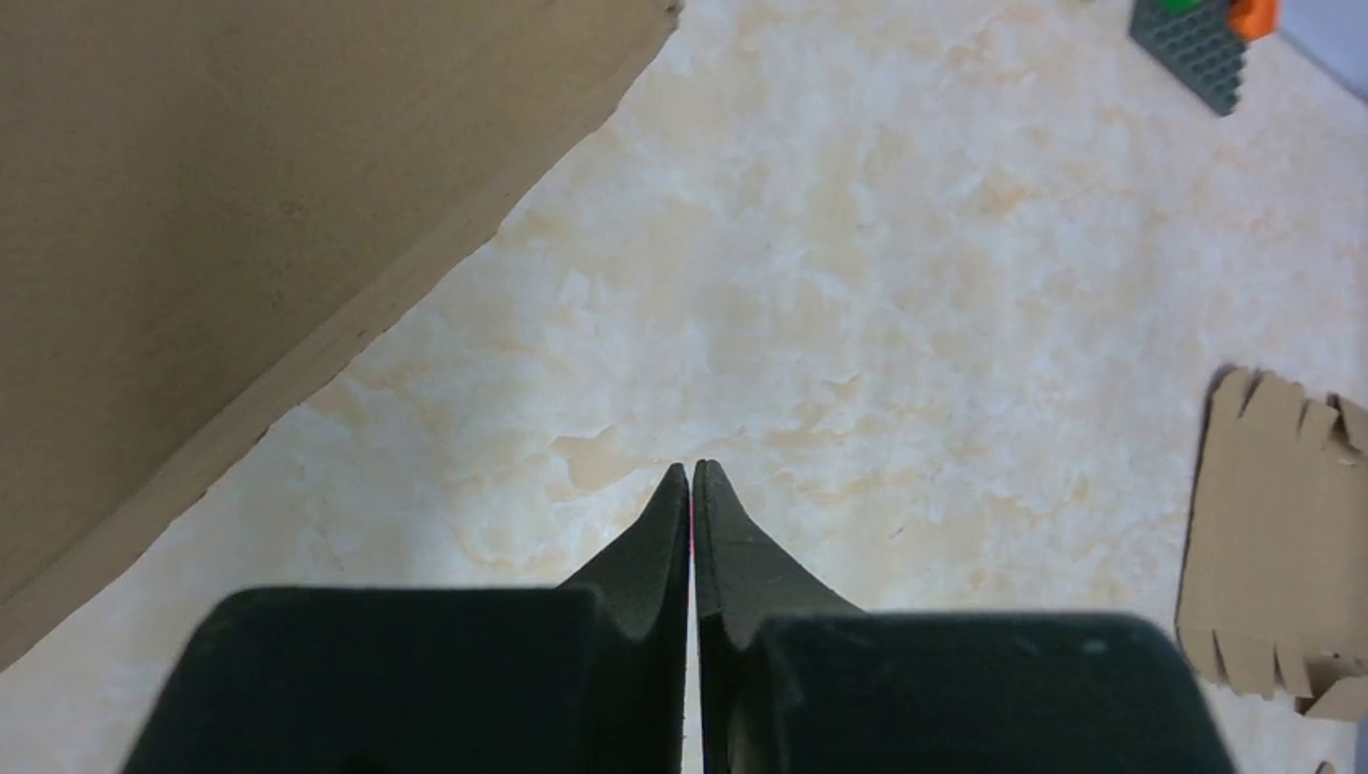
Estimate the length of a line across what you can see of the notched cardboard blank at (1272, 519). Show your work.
Physical size ≈ 26.8 cm
Edge pixels: (1272, 374), (1272, 697)
Size in the image = 697 − 374 = 323 px
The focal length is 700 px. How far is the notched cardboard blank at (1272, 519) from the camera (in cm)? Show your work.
Depth = focal length × physical size / size in the image = 700 × 26.8 / 323 = 58.1 cm
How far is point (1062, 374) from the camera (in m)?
0.471
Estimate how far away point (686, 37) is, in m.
0.351
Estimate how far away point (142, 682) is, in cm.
25.0
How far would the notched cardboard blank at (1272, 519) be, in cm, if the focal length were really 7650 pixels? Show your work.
Depth = focal length × physical size / size in the image = 7650 × 26.8 / 323 = 634.7 cm
